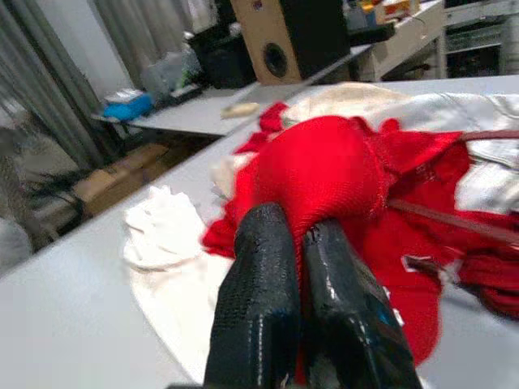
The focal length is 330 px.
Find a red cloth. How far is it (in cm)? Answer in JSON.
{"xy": [328, 168], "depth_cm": 8.9}
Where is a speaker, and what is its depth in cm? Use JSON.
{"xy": [294, 36], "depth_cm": 92.1}
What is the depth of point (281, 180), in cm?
9.0
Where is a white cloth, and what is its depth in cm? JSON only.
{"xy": [175, 279], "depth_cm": 40.7}
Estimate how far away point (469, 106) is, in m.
0.38
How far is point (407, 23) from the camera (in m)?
1.16
